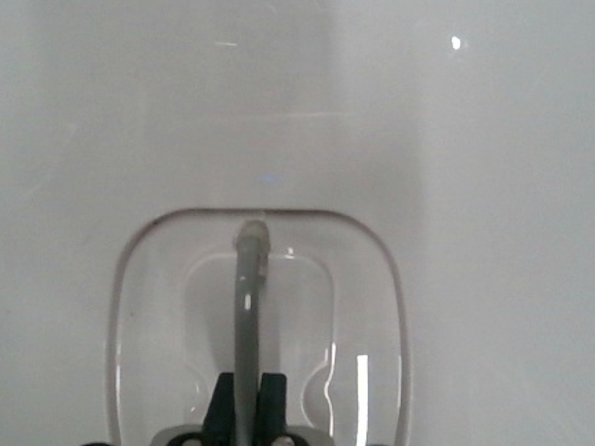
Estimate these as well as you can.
### Report the depth value at the spot at column 379, row 189.
Roughly 166mm.

### The spot at column 515, row 97 — depth?
Roughly 162mm.

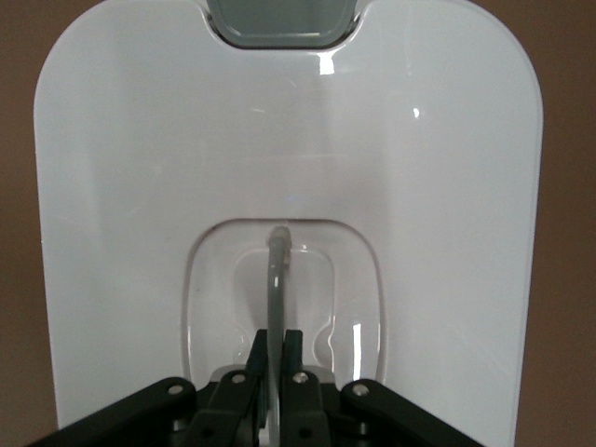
### Report the depth value at the spot at column 199, row 289.
Roughly 174mm.

### The spot at column 469, row 237 — depth?
Roughly 167mm.

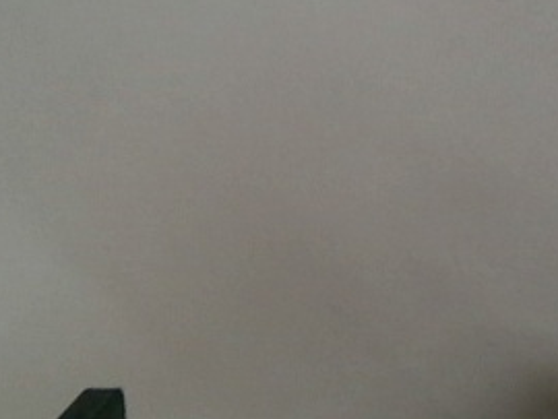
### Report the depth value at the spot at column 259, row 170.
Roughly 556mm.

### The spot at column 199, row 65 — depth?
Roughly 543mm.

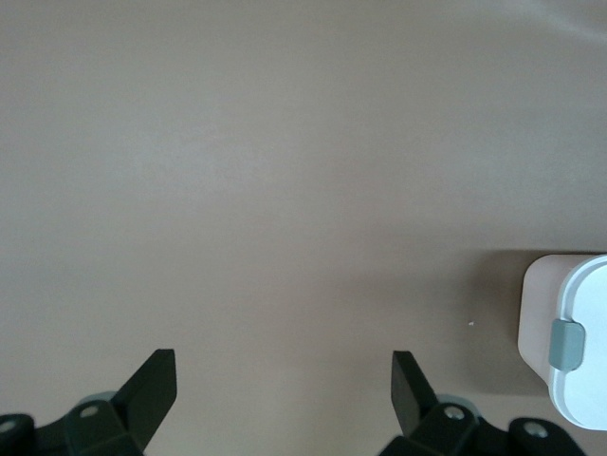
### Report the depth value at the spot at column 545, row 159.
Roughly 599mm.

### The spot at column 181, row 39 — depth?
Roughly 593mm.

